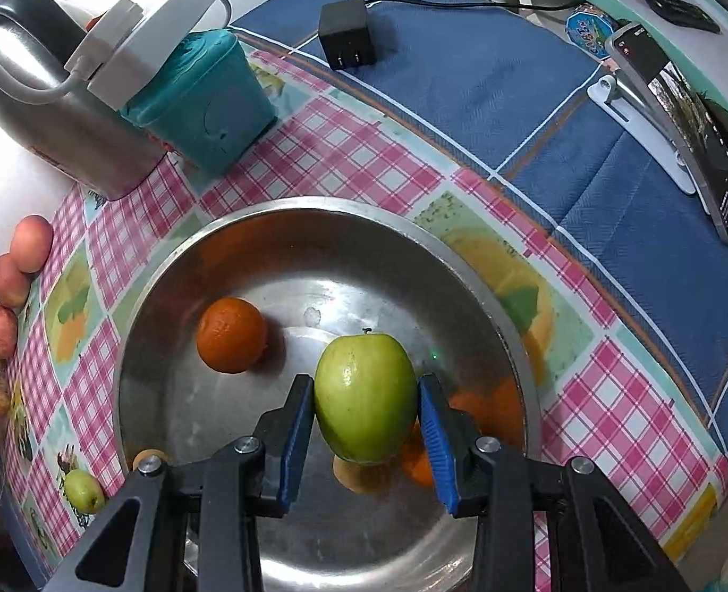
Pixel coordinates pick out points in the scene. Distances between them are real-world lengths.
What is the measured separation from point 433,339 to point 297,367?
0.242ft

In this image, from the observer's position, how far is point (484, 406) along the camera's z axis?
0.445ft

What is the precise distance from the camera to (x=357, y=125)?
0.655 feet

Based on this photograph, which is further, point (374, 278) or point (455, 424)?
point (374, 278)

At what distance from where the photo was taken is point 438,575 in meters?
0.110

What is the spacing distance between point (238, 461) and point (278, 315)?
0.388ft

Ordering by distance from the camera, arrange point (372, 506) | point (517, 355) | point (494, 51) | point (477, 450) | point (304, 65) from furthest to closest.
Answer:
point (304, 65) > point (494, 51) > point (372, 506) > point (517, 355) > point (477, 450)

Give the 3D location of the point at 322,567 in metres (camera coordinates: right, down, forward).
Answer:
(-0.024, 0.156, 0.139)

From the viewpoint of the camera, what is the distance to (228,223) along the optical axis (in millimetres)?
161

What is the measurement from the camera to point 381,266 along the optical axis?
159 mm

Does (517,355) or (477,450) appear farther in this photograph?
(517,355)

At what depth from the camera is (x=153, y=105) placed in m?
0.135

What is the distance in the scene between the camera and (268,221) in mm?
160

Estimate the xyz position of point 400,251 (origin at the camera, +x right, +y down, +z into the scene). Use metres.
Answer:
(0.016, -0.020, 0.146)

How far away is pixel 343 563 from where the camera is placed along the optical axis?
13.8 cm

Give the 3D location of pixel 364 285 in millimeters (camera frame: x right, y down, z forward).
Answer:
(0, -5, 169)

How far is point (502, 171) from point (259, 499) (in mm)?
195

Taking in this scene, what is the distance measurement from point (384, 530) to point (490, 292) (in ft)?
0.433

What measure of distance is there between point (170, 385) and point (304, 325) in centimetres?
10.2

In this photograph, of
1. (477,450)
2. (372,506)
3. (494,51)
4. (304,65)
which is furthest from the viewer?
(304,65)

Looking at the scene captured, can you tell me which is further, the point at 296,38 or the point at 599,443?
the point at 296,38

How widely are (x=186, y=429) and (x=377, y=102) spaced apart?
0.255 metres

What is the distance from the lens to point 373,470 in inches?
5.25
